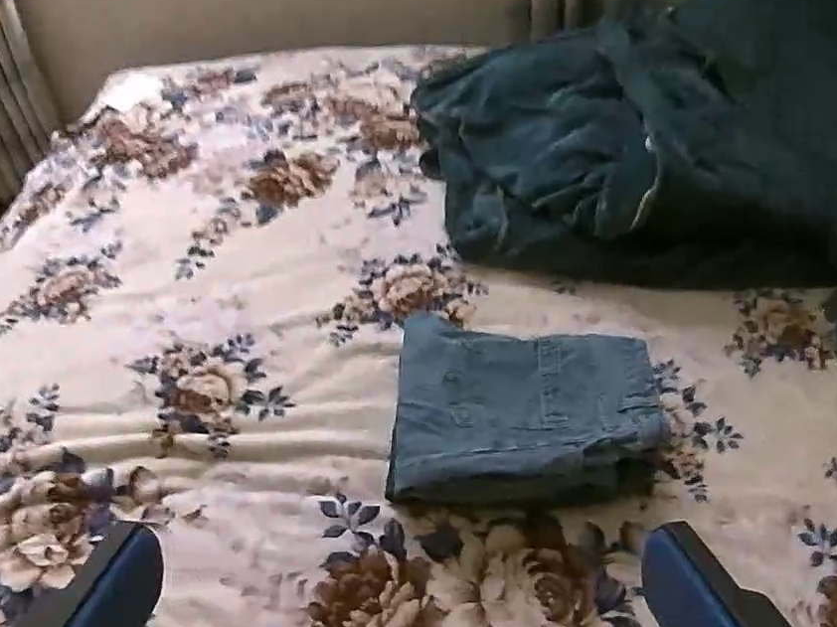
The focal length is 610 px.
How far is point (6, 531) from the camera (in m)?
0.61
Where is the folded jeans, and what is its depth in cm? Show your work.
Position in the image: (519, 416)
Opposite edges: (397, 406), (668, 435)
Apparent span = sqrt((668 - 397)^2 + (435 - 406)^2) = 273 px
Physical span ≈ 28.7 cm
Depth = focal length * physical span / apparent span = 610 * 28.7 / 273 = 64.1 cm
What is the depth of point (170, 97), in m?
1.29
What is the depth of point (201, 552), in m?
0.60
